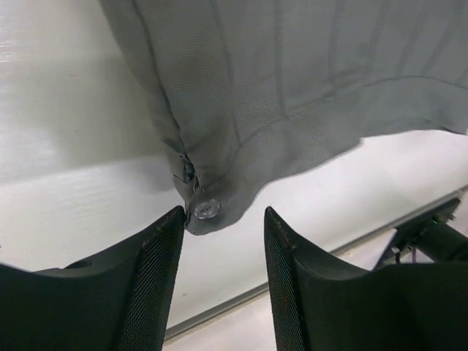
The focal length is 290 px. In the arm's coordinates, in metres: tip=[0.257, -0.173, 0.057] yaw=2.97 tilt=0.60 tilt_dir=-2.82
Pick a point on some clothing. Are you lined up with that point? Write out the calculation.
Clothing: at (264, 88)
Spot straight below the gripper: (212, 198)
Offset right in the picture ≈ 0.043 m
Offset up in the picture ≈ 0.048 m
Picture right, in the arm's axes = (cos(yaw), sin(yaw)) = (cos(2.97), sin(2.97)) = (-0.985, 0.171)
Picture up, in the arm's axes = (-sin(yaw), cos(yaw)) = (-0.171, -0.985)
Move = offset right * picture right + offset up * picture up = 0.043 * (-0.985, 0.171) + 0.048 * (-0.171, -0.985) = (-0.051, -0.040) m
New position = tip + move = (0.257, -0.173) + (-0.051, -0.040) = (0.206, -0.213) m
Distance to move = sqrt((-0.051)^2 + (-0.040)^2) = 0.065 m
Lined up (within 0.02 m)? 0.065 >= 0.02, so no
